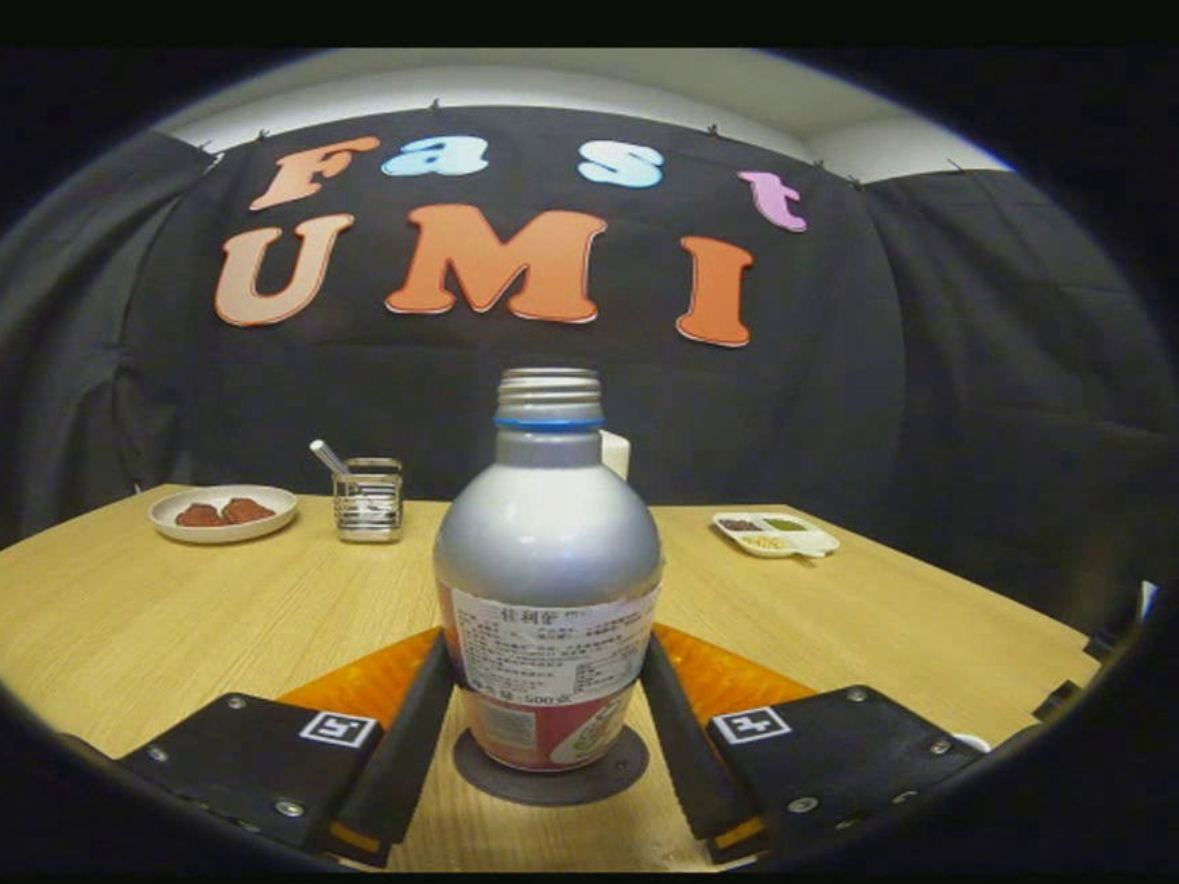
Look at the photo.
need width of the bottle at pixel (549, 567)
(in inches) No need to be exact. 2 in
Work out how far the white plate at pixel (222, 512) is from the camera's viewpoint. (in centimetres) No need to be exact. 48 cm
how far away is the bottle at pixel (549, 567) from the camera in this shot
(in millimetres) 97 mm
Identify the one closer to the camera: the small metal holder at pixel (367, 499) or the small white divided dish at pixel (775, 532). the small metal holder
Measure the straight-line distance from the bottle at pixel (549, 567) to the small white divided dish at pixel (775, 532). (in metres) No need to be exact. 0.58 m
